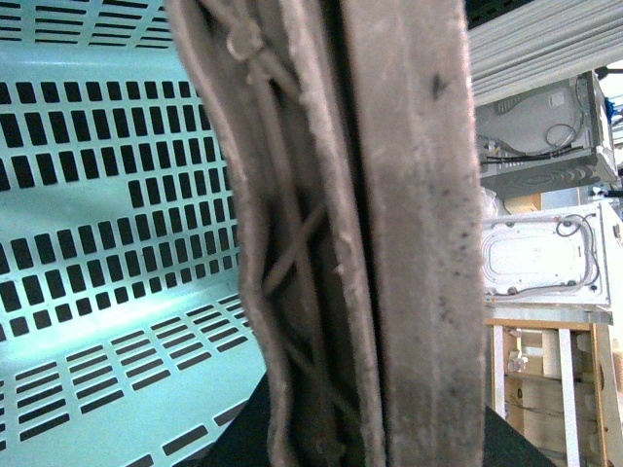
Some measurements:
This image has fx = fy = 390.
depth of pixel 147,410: 8.6 inches.
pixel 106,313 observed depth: 11.5 inches.
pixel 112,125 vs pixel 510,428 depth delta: 8.6 inches.
